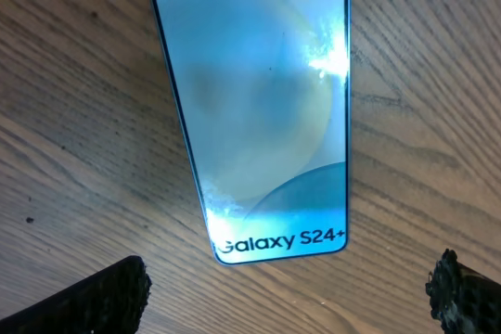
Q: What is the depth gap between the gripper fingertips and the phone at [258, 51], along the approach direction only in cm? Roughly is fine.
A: 6 cm
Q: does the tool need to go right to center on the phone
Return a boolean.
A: false
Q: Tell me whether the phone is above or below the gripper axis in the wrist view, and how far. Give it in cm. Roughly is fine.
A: up 6 cm
